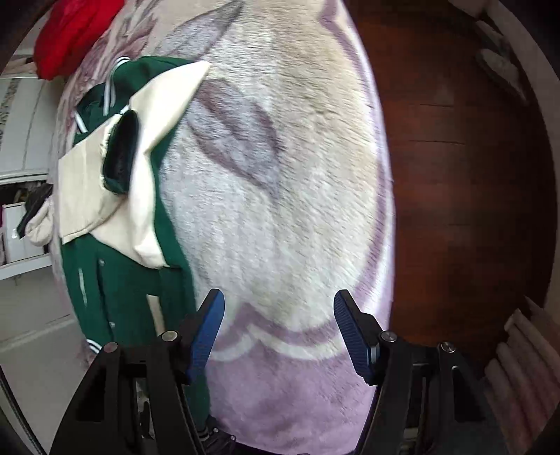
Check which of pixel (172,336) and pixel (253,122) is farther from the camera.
Pixel (253,122)

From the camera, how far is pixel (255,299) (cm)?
20.9 centimeters

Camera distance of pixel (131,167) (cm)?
20.1 centimeters

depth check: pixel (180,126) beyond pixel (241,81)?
Yep

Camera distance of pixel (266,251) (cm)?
19.9 centimeters

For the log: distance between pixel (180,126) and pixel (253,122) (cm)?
10.3 centimeters

